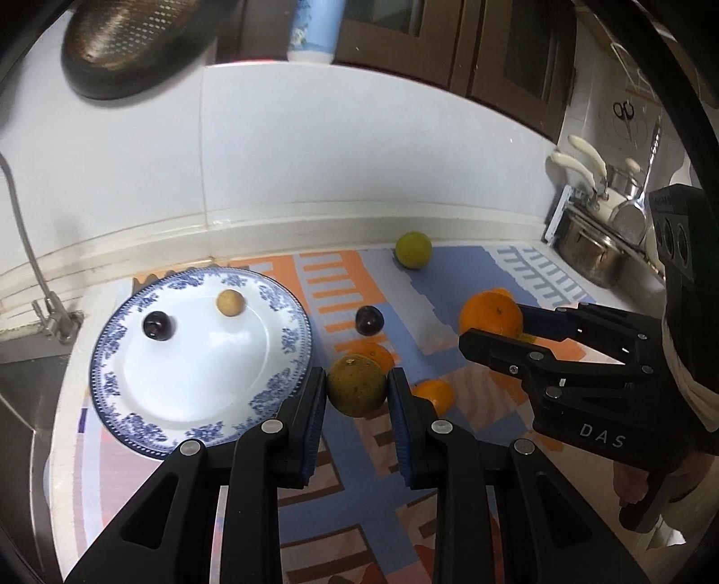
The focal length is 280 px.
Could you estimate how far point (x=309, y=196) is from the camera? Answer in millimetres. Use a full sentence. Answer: Point (x=309, y=196) sits 339 mm from the camera.
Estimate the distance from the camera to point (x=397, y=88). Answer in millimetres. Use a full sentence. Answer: Relative to the camera, point (x=397, y=88) sits at a depth of 270 mm.
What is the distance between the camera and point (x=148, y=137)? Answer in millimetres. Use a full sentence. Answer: The camera is separated from point (x=148, y=137) by 200 mm.
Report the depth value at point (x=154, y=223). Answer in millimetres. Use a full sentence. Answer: From the look of it, point (x=154, y=223) is 271 mm from the camera.
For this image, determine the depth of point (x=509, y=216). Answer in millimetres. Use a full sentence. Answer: From where the picture was taken, point (x=509, y=216) is about 495 mm away.
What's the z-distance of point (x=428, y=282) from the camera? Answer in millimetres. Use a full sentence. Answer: From the lens, point (x=428, y=282) is about 343 mm away.
